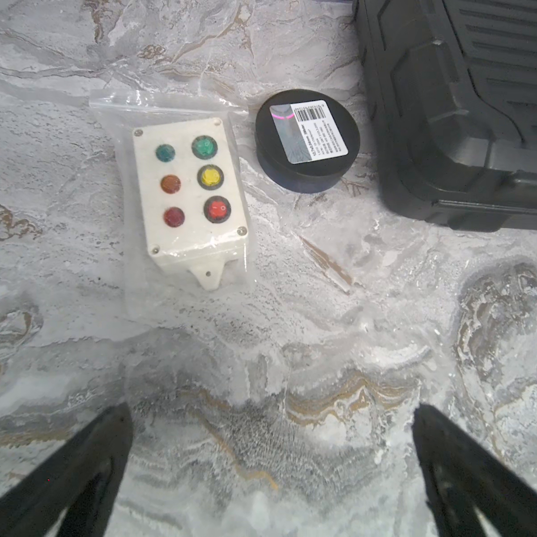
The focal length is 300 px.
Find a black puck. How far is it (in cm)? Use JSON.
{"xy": [307, 155], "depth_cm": 22.4}
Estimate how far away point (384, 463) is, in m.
0.17
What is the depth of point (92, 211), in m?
0.21
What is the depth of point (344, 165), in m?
0.22
